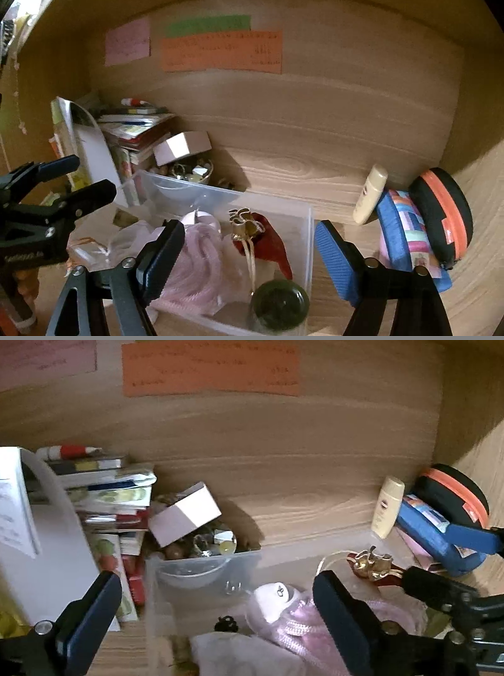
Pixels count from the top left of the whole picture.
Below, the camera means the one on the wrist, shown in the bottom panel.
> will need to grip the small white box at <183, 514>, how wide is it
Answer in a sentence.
The width across the small white box at <183, 514> works out to 3.5 centimetres.
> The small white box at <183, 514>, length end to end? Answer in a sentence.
The length of the small white box at <183, 514> is about 7.2 centimetres.
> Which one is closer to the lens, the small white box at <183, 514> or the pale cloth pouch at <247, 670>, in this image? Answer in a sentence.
Out of the small white box at <183, 514> and the pale cloth pouch at <247, 670>, closest to the camera is the pale cloth pouch.
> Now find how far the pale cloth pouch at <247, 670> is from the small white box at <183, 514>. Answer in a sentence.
In the real scene, the small white box at <183, 514> and the pale cloth pouch at <247, 670> are separated by 15.8 centimetres, point to point.
